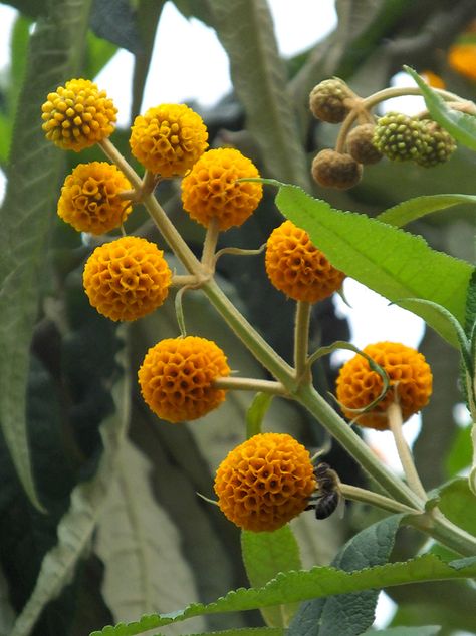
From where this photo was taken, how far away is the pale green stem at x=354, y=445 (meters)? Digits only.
0.530

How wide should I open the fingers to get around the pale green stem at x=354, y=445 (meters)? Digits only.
0.005

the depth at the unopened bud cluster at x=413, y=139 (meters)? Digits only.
0.542

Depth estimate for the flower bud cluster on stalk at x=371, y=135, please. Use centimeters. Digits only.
56.0

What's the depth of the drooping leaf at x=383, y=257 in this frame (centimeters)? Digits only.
52.9

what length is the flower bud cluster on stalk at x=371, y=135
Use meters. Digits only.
0.047

